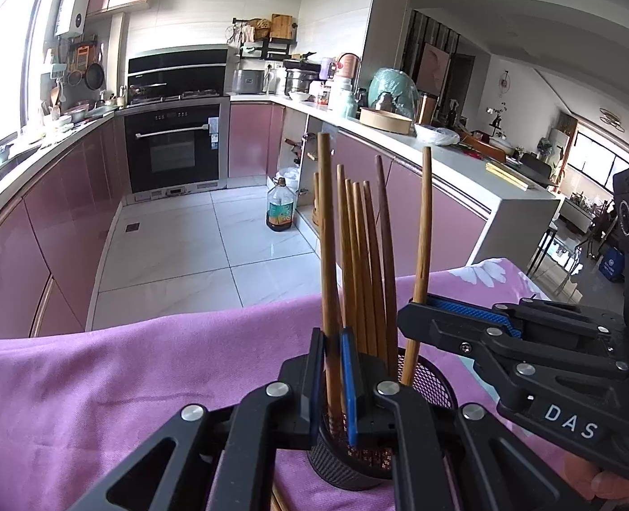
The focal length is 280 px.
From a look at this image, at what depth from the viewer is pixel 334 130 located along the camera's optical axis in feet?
4.039

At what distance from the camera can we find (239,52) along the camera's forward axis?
1.892 meters

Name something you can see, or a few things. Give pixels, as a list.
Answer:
- mesh holder [352, 464]

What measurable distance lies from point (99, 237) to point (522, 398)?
1768 mm

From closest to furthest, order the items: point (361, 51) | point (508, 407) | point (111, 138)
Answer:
point (508, 407), point (361, 51), point (111, 138)

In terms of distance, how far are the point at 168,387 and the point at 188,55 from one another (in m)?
2.475

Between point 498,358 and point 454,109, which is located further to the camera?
point 454,109

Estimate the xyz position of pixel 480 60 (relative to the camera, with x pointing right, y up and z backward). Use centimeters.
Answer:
(247.4, 305.1, -287.7)

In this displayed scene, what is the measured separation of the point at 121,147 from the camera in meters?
1.536

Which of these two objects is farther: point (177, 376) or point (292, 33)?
point (292, 33)

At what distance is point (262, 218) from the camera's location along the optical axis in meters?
1.856

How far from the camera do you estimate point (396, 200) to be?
87.9cm

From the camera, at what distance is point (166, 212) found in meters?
1.809

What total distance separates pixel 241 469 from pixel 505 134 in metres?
5.190

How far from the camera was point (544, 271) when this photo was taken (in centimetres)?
241.1

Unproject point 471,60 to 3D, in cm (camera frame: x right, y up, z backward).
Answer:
(224.5, 293.4, -283.8)

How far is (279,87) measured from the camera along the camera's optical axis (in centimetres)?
188.7

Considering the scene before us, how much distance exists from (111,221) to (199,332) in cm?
181.2
